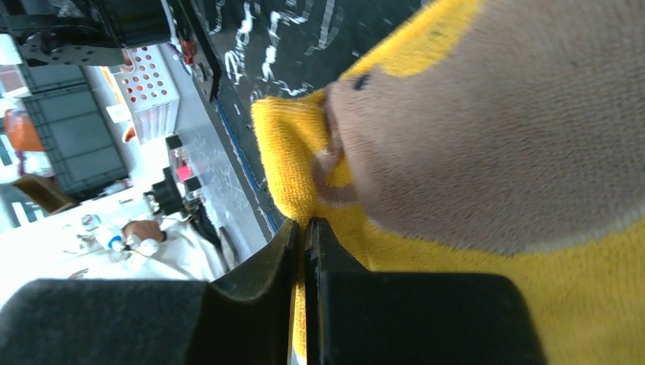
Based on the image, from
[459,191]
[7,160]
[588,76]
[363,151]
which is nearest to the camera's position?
[588,76]

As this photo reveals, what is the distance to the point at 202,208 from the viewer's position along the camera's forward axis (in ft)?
2.914

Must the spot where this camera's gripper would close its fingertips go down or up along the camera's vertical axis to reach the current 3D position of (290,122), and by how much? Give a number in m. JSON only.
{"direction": "up", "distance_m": 0.043}

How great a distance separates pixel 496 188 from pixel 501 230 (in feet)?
0.045

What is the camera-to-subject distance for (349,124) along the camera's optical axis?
0.427 feet

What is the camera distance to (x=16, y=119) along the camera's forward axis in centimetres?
191.9

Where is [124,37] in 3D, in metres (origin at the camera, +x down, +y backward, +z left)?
(-0.144, -0.317, 0.193)

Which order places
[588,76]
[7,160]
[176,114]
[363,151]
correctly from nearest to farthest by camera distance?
1. [588,76]
2. [363,151]
3. [176,114]
4. [7,160]

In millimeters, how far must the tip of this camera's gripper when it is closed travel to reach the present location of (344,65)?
76

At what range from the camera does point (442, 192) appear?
0.363ft

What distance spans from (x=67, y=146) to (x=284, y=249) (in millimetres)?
2405

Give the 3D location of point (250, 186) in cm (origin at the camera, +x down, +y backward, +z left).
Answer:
(0.1, -37.2, 8.1)

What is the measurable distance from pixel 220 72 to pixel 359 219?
0.814ft

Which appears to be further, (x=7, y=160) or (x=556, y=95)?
(x=7, y=160)

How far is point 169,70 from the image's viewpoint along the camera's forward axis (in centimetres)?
53.1

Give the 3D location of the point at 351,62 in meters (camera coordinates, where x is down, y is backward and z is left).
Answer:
(-0.056, -0.150, -0.013)

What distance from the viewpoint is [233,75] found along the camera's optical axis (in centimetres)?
28.7

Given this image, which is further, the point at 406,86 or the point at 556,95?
the point at 406,86

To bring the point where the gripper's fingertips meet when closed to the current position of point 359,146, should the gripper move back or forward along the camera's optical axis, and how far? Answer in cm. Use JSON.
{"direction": "back", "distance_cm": 1.9}

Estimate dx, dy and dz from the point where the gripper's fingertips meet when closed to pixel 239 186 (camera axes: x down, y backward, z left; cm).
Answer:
(-1.6, -27.5, 9.9)

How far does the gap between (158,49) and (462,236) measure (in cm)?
56.9

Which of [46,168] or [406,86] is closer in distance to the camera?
[406,86]

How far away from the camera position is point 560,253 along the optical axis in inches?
3.40

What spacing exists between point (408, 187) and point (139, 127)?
0.611 m

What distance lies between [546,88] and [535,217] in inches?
1.37

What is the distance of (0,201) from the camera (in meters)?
2.112

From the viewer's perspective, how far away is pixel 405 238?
13.2 cm
